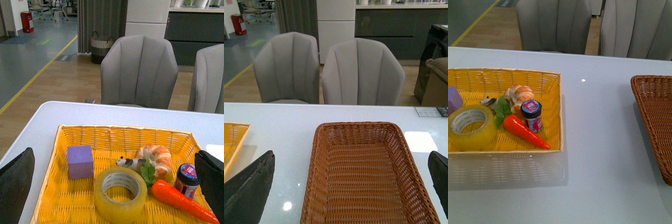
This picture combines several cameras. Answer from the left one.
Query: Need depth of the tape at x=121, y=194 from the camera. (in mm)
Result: 461 mm
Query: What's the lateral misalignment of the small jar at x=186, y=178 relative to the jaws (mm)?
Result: 181 mm to the right
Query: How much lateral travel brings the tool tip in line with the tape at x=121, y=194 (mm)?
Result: 53 mm to the right
